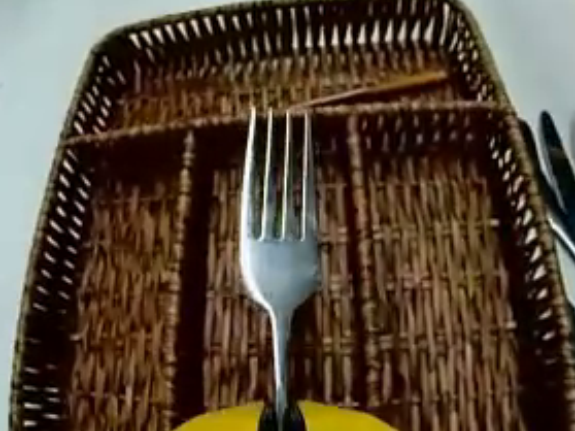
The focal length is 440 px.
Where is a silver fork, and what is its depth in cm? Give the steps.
Location: (279, 238)
Opposite edges: (244, 277), (318, 277)
Span in pixels = 318 - 244 = 74 px
Actual span ~ 2.3 cm
Distance from the camera = focal length * actual span / span in pixels = 440 * 2.3 / 74 = 13.7 cm
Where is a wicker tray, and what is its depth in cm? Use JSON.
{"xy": [435, 330], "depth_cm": 19.9}
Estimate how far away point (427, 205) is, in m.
0.228
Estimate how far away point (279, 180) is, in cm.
14.6
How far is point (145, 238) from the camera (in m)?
0.248
